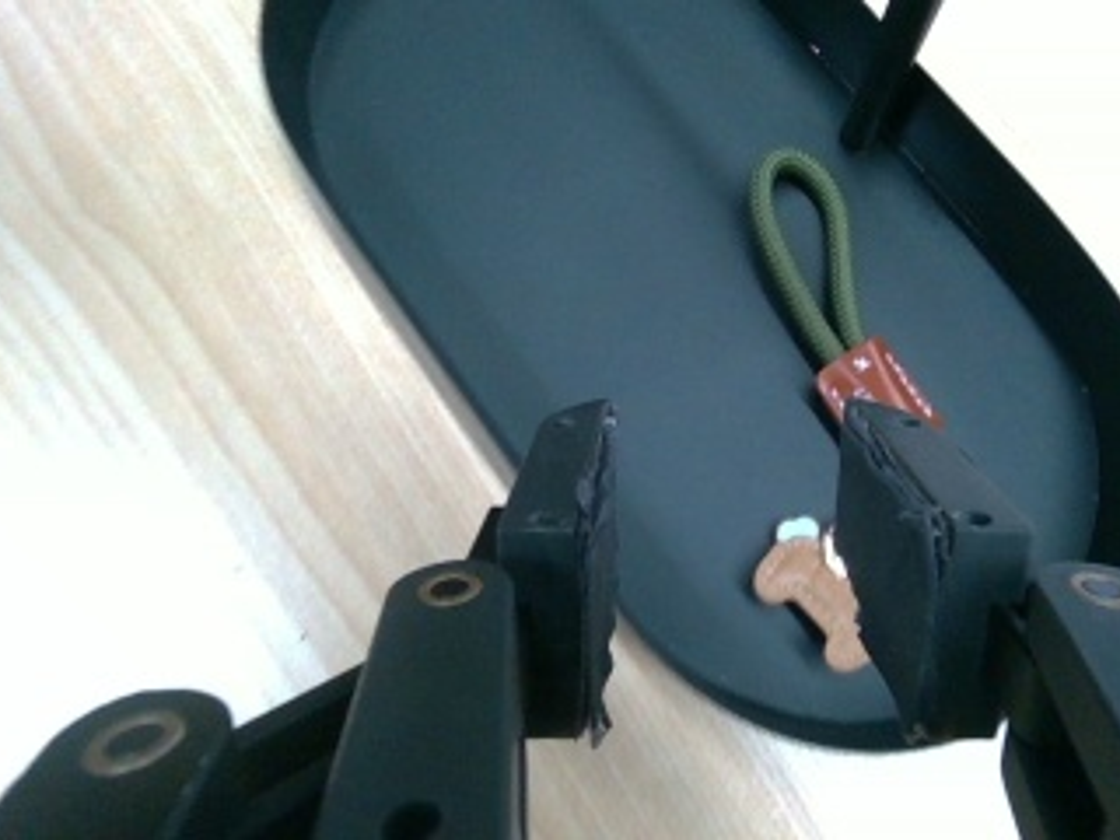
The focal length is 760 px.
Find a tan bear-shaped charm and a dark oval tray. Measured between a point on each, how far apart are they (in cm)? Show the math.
Tan bear-shaped charm: pixel (796, 579), depth ≈ 19.9 cm
Dark oval tray: pixel (533, 138), depth ≈ 23.6 cm
Gap across the image ≈ 14.9 cm
Depth gap = 23.6 - 19.9 = 3.7 cm
Total distance = sqrt(gap across the image^2 + depth gap^2) = sqrt(14.9^2 + 3.7^2) = 15.4 cm
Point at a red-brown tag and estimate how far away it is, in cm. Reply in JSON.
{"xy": [862, 376], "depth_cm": 21.3}
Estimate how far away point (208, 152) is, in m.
0.234
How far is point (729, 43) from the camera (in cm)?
24.4
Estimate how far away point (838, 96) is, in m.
0.241
